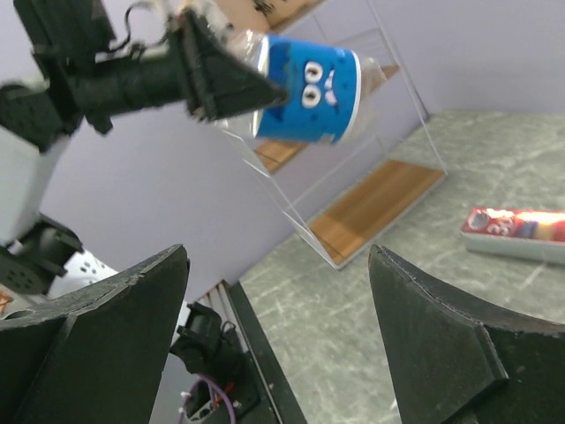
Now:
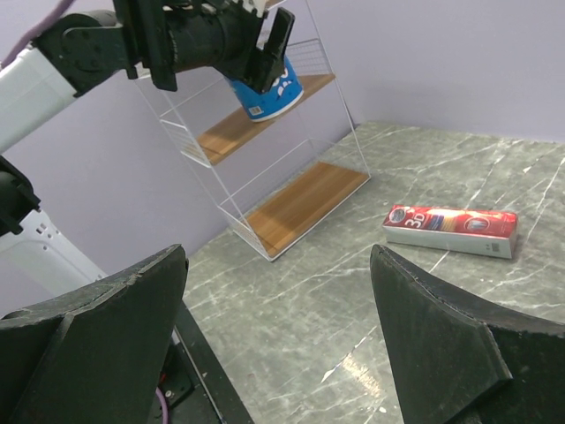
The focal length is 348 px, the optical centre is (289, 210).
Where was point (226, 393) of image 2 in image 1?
[291, 409]
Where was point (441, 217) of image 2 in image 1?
[535, 223]
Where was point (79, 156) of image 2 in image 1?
[153, 171]
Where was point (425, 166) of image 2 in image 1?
[514, 158]
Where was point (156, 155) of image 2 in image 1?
[222, 165]
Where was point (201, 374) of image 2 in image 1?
[268, 386]
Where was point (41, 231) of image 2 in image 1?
moved
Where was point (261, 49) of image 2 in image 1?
moved
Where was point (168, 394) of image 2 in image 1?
[235, 404]
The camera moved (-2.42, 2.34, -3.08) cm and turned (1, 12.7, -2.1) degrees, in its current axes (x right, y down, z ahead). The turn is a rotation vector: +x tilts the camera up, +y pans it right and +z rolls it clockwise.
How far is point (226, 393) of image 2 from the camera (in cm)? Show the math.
Same point in image 1: (291, 409)
Lens distortion: small
Corrected for the turn = (291, 409) rotated by (-1, -12.7, 2.1) degrees = (204, 421)
Shift in y = 421 - 393 = 28 px
Pixels from centre = 421 - 210 = 211 px
Depth = (focal length * move down - pixels from centre * move ahead) / shift = (348 * 2.34 - 211 * (-3.08)) / 28 = (814.32 - (-649.88)) / 28 = 1464.2 / 28 = 52.3 cm
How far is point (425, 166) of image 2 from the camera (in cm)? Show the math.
Same point in image 1: (514, 158)
Lens distortion: small
Corrected for the turn = (514, 158) rotated by (-1, -12.7, 2.1) degrees = (418, 175)
Shift in y = 175 - 166 = 9 px, too small to triangulate
Depth by eye ~ 74.7 cm
